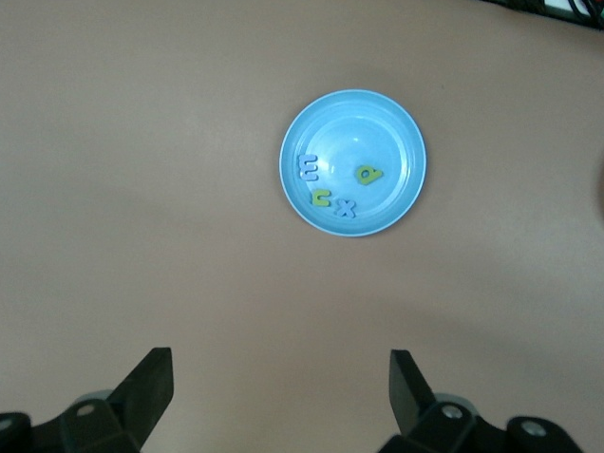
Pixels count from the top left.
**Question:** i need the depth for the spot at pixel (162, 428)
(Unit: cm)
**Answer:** approx. 60.6 centimeters

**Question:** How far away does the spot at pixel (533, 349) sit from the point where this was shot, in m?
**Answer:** approx. 0.509 meters

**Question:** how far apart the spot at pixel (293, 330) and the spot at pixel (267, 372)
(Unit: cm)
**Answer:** approx. 8.3 centimeters

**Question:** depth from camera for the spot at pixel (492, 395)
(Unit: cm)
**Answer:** approx. 52.2 centimeters

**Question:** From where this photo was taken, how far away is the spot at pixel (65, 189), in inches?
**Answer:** approx. 23.6 inches

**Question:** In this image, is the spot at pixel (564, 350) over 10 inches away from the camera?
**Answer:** yes

